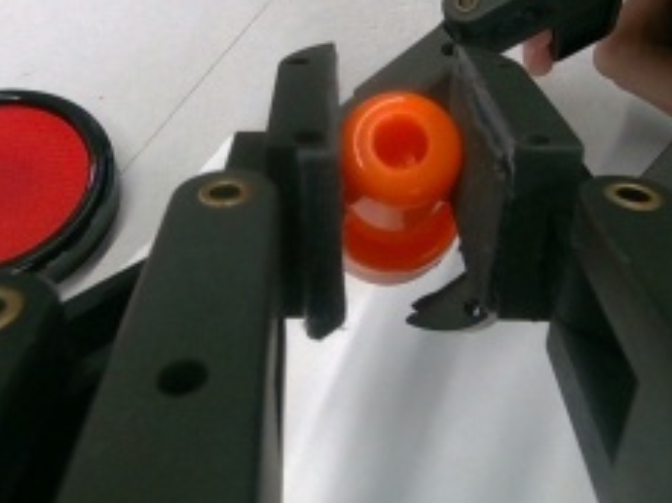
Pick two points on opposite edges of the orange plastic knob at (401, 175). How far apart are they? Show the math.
Physical span ≈ 3.3 cm
Edges: (401, 95), (401, 282)
Span in the image = 282 - 95 = 187 px
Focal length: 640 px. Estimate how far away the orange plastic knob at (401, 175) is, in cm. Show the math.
Distance = focal length × physical span / span in the image = 640 × 3.3 / 187 = 11.3 cm
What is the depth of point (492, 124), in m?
0.094
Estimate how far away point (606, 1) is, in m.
0.148
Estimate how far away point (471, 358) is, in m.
0.178
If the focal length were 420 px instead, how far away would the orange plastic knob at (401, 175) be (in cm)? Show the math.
Distance = focal length × physical span / span in the image = 420 × 3.3 / 187 = 7.4 cm
